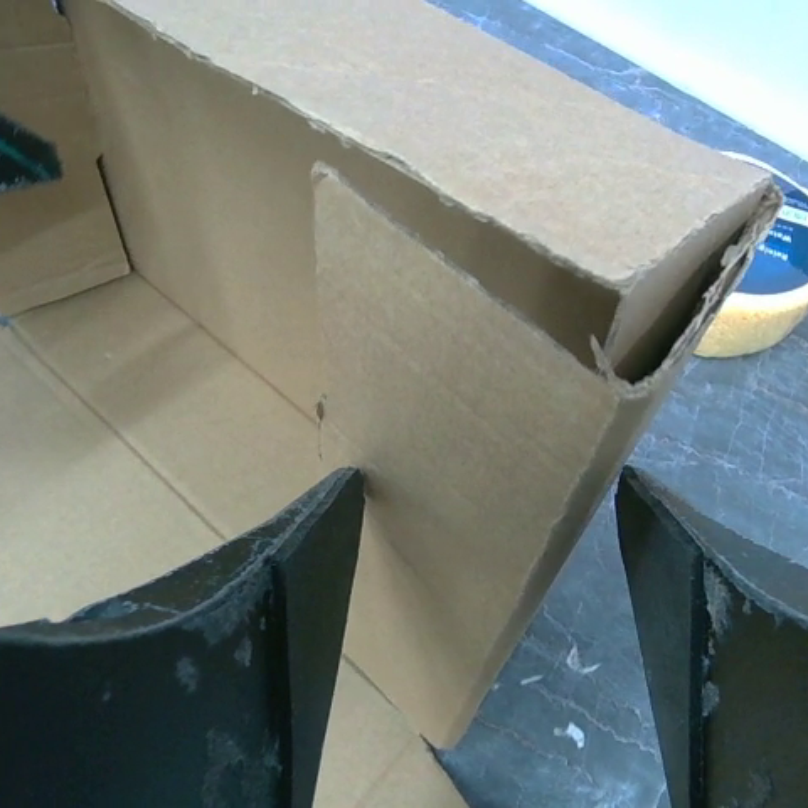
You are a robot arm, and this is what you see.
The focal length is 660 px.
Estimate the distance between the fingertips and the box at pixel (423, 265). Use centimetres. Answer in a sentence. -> The distance from the fingertips to the box at pixel (423, 265) is 6.2 cm.
